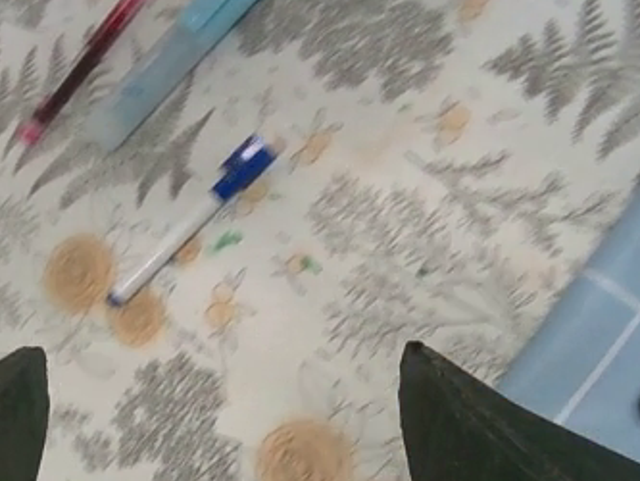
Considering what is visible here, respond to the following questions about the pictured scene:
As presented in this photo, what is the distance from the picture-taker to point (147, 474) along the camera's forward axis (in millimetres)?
329

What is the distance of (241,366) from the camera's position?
1.090ft

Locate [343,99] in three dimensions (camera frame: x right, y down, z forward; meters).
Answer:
(0.010, -0.065, 0.356)

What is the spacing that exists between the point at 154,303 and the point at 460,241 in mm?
142

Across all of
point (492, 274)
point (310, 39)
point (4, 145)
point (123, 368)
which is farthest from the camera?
point (4, 145)

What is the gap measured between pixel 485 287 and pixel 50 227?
0.215m

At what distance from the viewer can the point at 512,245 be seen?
32.0 cm

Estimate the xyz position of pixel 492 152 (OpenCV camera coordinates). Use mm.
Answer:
(72, -37, 332)

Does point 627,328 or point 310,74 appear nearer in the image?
point 627,328

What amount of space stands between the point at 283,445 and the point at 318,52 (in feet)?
0.601

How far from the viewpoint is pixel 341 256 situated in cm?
33.6

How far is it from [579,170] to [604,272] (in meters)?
0.046

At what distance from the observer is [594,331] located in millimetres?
296

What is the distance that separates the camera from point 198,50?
0.374 meters

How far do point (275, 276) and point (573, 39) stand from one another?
0.533ft

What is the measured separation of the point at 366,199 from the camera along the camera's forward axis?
0.340 meters

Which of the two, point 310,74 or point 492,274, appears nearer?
point 492,274

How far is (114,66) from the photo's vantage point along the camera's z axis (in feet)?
1.294

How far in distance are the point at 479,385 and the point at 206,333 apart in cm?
23.2

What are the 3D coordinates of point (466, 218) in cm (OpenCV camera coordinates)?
(6.0, -0.9, 32.7)

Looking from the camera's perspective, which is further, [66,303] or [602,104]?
[66,303]

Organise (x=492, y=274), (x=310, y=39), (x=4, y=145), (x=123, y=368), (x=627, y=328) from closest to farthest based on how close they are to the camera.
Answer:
(x=627, y=328), (x=492, y=274), (x=123, y=368), (x=310, y=39), (x=4, y=145)

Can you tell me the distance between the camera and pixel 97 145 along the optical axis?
0.372 m
